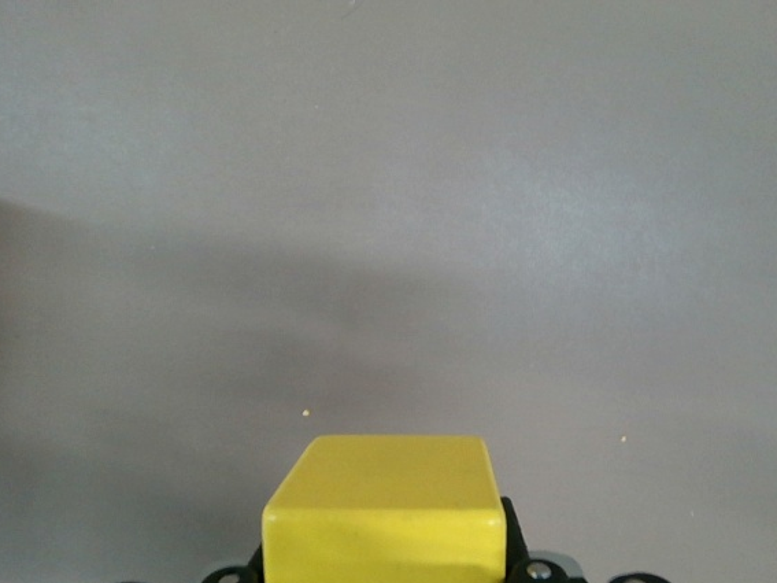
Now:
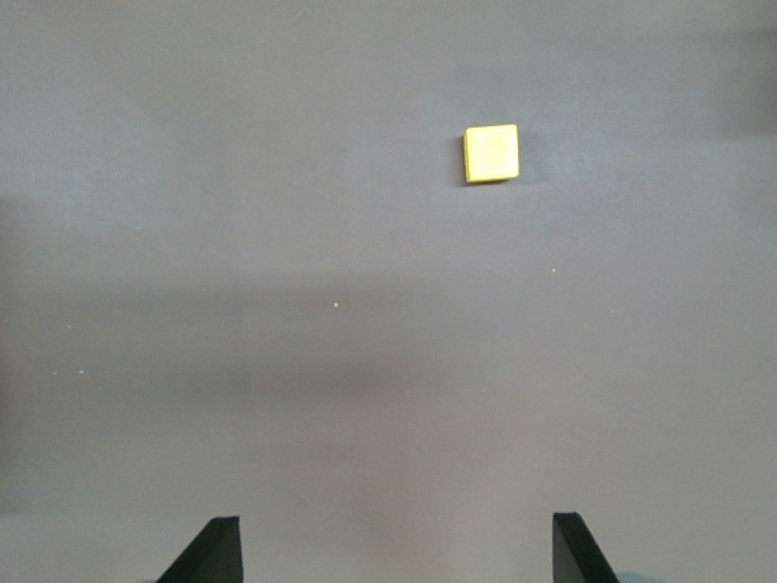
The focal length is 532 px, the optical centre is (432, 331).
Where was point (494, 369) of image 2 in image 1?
hidden
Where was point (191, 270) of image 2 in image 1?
[103, 317]
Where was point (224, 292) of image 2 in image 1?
[142, 359]
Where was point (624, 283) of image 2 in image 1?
[713, 482]
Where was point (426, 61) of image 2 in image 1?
[507, 106]
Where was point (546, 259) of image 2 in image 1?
[609, 423]
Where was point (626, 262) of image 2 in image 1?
[724, 454]
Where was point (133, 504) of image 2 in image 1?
out of view
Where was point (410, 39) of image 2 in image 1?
[490, 70]
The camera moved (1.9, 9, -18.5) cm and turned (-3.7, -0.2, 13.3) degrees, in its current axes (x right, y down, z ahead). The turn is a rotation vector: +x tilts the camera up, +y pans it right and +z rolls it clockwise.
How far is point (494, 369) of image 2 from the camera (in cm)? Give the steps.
Same point in image 1: hidden, so can't triangulate
Estimated depth: about 61.4 cm
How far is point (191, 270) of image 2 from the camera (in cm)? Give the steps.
Same point in image 1: (103, 317)
Lens distortion: small
Corrected for the turn = (103, 317) rotated by (3.7, 0.2, -13.3) degrees = (107, 359)
Parallax in y = 359 - 270 = 89 px
Pixels from centre = 359 - 331 = 28 px
Depth = (focal length * move down - pixels from centre * move ahead) / parallax = (532 * 9 - 28 * (-18.5)) / 89 = (4788 - (-518)) / 89 = 5306 / 89 = 59.6 cm
